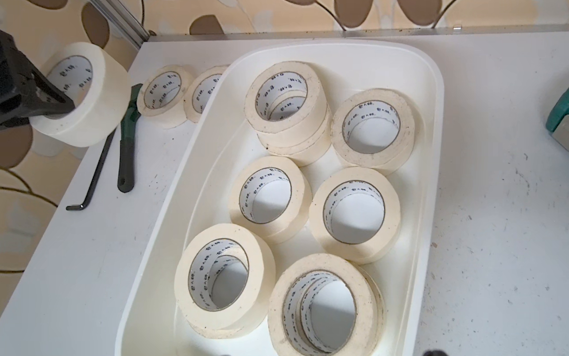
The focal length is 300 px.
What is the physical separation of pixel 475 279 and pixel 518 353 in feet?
0.260

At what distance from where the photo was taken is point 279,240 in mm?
415

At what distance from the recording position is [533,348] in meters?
0.270

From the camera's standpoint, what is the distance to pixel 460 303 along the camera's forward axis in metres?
0.313

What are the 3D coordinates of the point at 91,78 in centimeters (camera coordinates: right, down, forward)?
(-21.5, -10.2, 37.9)

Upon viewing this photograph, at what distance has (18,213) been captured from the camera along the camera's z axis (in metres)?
0.656

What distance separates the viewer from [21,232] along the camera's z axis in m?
0.660

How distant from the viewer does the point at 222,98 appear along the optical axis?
0.485m

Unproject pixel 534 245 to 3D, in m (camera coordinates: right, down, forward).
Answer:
(0.292, 0.073, 0.308)

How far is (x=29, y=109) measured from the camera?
13.82 inches

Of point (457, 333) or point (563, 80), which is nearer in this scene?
point (457, 333)

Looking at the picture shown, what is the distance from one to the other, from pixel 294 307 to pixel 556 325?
0.284m

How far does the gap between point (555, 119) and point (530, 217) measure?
11.4 centimetres

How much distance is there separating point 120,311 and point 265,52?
1.423 feet

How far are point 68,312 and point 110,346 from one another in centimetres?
11.0

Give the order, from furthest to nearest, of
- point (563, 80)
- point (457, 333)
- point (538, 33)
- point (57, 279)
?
point (57, 279), point (538, 33), point (563, 80), point (457, 333)

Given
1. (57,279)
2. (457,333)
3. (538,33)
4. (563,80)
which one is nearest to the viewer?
(457,333)

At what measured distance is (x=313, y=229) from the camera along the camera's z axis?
0.381 metres

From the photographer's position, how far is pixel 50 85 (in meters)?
0.374

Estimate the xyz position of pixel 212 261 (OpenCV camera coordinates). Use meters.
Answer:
(-0.094, 0.106, 0.406)

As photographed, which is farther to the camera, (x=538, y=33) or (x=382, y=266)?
(x=538, y=33)

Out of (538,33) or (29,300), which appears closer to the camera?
(538,33)

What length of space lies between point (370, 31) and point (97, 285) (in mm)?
608
